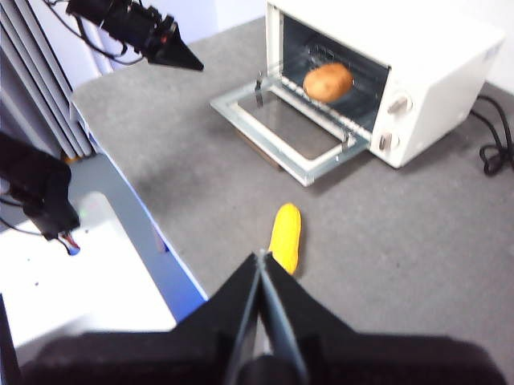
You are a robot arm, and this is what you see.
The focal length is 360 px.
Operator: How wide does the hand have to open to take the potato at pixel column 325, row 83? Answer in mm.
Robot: roughly 82 millimetres
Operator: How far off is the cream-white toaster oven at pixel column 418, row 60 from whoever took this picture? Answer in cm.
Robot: roughly 52.4 centimetres
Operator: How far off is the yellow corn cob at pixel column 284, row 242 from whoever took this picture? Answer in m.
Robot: roughly 0.532 metres
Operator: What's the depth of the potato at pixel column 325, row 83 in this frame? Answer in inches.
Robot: roughly 24.2 inches
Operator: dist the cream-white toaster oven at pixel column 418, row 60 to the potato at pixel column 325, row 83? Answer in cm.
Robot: roughly 15.0 centimetres
